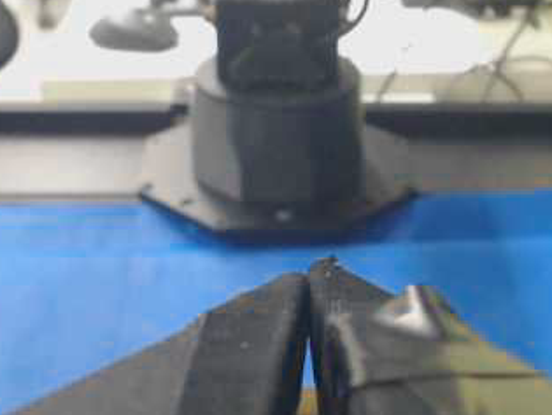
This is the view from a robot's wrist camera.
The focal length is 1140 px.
Question: What depth does the camera see the cluttered white desk at (423,21) at? Measure in centimetres. Format: JSON
Answer: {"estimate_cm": 178.6}

Question: What is the Euclidean distance between the cluttered white desk at (423,21) and the point at (211,125)? Measure in centimetres. Format: JSON
Answer: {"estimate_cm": 105.4}

Question: I'd like to know the distance between the point at (496,305) and the point at (132,69). Measure in centimetres. Format: JSON
Answer: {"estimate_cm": 88.0}

Question: Depth reading at the point at (191,303)? Measure in centimetres. Format: JSON
Answer: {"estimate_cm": 71.2}

